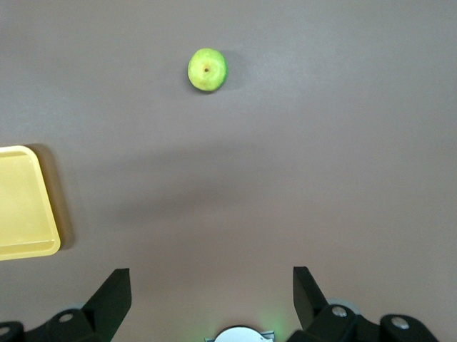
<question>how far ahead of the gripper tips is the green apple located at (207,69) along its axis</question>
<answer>~38.1 centimeters.</answer>
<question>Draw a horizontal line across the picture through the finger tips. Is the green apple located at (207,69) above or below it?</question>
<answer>Above.</answer>
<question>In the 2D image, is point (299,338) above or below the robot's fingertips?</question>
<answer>Below.</answer>
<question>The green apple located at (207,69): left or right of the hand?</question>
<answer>Left.</answer>
